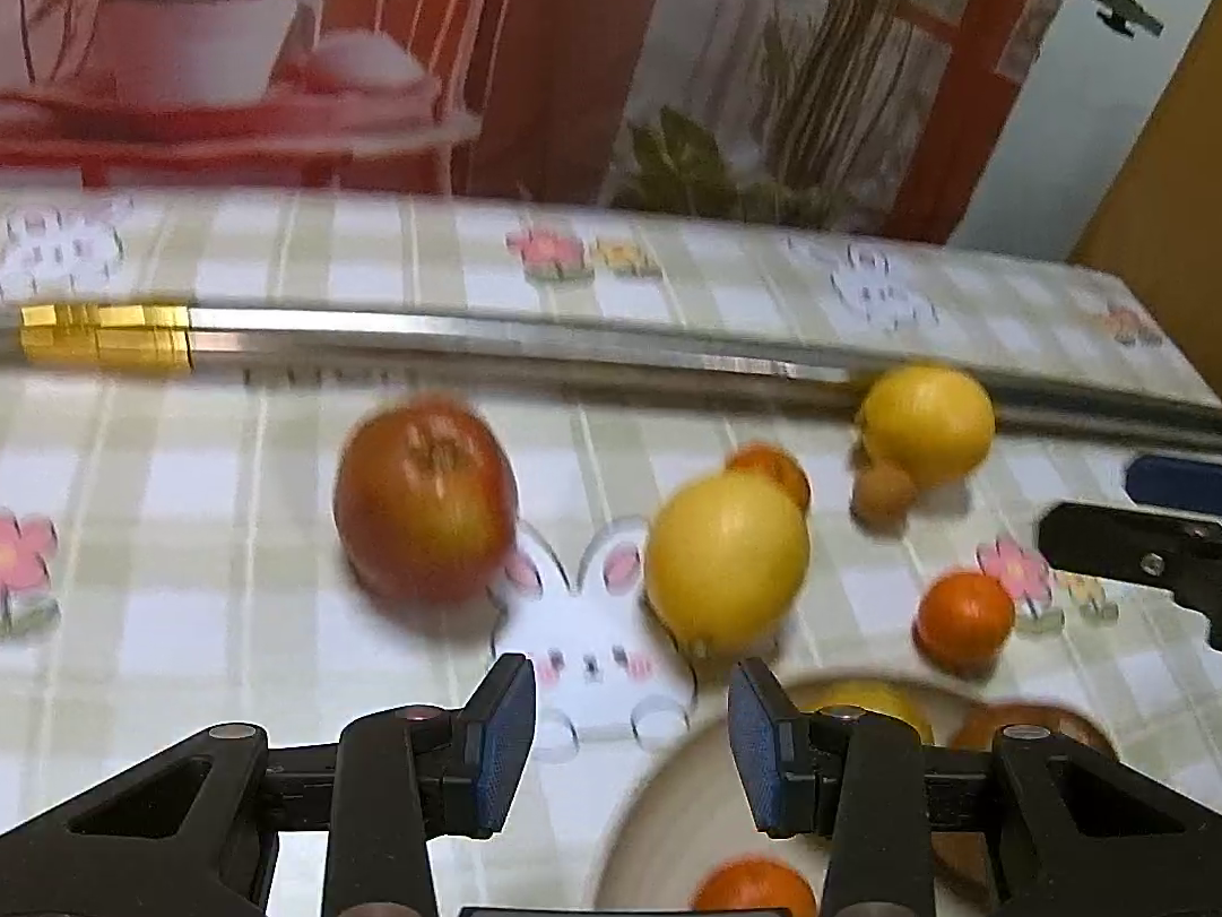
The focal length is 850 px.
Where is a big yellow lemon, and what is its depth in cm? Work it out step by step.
Position in the image: (727, 567)
Edge pixels: (657, 617), (794, 502)
Size in pixels = √((794 - 657)² + (617 - 502)²) = 179 px
Real size ≈ 5.8 cm
Distance = focal length × real size / size in pixels = 850 × 5.8 / 179 = 27.5 cm
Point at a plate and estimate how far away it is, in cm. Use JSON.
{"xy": [689, 821], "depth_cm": 23.4}
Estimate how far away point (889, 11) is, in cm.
59.7
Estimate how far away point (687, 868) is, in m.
0.225
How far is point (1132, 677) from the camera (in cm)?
32.7
